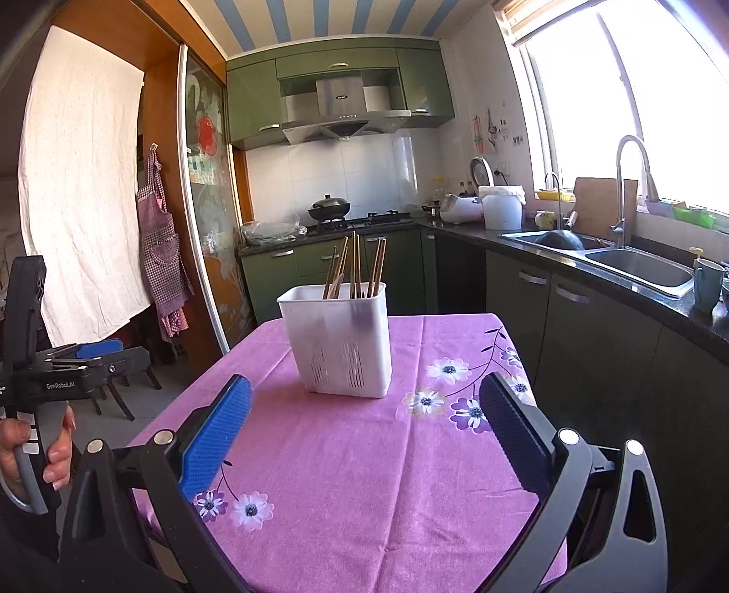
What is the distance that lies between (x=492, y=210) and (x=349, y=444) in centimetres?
127.4

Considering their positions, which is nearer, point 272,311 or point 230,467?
point 230,467

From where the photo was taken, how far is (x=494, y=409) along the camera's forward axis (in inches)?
3.59

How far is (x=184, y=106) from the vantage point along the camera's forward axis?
97.1cm

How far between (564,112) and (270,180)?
2253mm

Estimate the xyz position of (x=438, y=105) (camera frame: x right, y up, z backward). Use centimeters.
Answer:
(60.4, 153.4, -175.7)

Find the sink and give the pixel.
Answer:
(638, 269)

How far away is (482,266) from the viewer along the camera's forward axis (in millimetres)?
1127

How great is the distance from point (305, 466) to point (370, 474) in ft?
0.259

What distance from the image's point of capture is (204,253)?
135.1 cm

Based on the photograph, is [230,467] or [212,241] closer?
[230,467]

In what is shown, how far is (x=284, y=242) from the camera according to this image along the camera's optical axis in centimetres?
184.7

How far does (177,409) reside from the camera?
0.391 meters

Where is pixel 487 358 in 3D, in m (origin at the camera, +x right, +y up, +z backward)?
(0.214, -0.098, -0.439)

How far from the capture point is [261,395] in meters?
0.429

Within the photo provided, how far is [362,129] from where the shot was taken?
1.926m

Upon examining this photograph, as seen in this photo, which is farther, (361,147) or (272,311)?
(361,147)

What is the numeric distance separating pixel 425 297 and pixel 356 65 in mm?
1906
